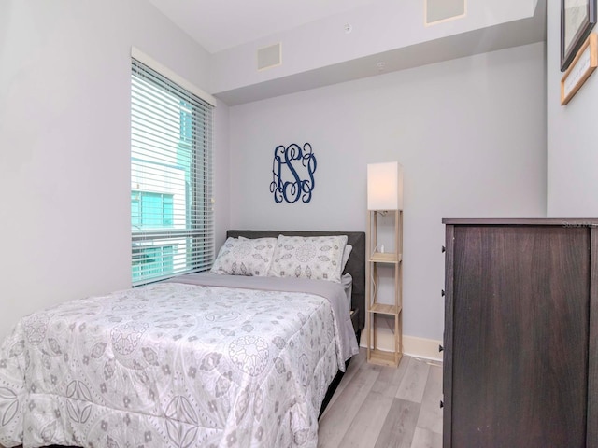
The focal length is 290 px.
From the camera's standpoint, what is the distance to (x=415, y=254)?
8.53 feet

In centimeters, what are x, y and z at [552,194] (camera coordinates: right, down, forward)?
(148, -17, 172)

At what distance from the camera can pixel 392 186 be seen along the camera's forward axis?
2.30 metres

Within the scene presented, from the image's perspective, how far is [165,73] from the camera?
251cm

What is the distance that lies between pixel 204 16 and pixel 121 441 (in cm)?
298

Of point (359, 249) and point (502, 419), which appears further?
point (359, 249)

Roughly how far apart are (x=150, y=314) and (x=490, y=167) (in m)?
2.61

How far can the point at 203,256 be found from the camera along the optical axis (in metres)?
3.07

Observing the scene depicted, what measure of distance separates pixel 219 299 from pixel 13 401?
103 cm

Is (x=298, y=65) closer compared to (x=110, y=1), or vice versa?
(x=110, y=1)

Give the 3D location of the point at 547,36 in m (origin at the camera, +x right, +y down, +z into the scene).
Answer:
(1.65, -1.25, 1.96)

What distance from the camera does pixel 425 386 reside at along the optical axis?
2.07m

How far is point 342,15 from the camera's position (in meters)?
2.49

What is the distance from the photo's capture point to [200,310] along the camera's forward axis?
5.09 ft

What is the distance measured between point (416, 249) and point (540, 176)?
105 cm

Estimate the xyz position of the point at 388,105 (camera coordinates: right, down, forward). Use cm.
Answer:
(81, -107, 268)

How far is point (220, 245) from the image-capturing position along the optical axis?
10.6 ft

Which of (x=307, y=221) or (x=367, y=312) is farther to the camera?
(x=307, y=221)

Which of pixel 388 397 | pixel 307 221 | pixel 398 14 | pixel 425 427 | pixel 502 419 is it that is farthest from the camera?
pixel 307 221

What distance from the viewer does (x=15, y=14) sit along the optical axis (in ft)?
5.29

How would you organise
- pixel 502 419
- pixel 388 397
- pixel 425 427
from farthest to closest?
pixel 388 397, pixel 425 427, pixel 502 419

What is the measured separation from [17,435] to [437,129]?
130 inches

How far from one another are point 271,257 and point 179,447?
1667 millimetres
